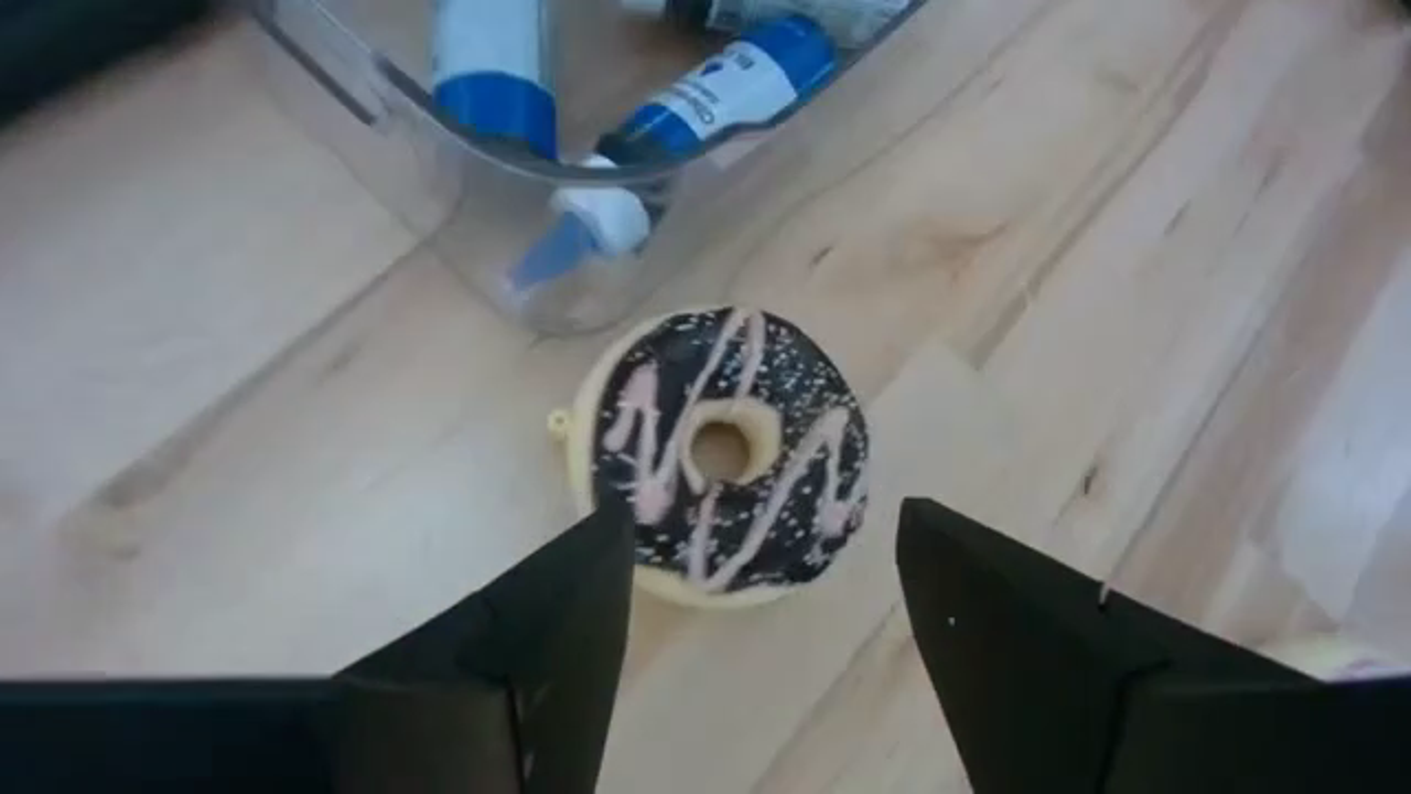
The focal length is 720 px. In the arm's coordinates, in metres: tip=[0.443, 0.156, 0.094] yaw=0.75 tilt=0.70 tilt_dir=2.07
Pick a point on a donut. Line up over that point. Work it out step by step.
Donut: pixel (741, 537)
Spot straight below the gripper: (695, 572)
Offset right in the image ≈ 0.011 m
Offset up in the image ≈ 0.009 m
Image right, in the arm's axes = (cos(yaw), sin(yaw)) = (cos(0.75), sin(0.75)) = (0.732, 0.682)
Image up, in the arm's axes = (-sin(yaw), cos(yaw)) = (-0.682, 0.732)
Move = offset right × image right + offset up × image up = 0.011 × (0.732, 0.682) + 0.009 × (-0.682, 0.732) = (0.002, 0.014) m
Target = tip + move = (0.443, 0.156) + (0.002, 0.014) = (0.445, 0.170) m
Length of the move = √(0.002² + 0.014²) = 0.014 m
Lined up already (within 0.02 m)? 0.014 < 0.02, so yes
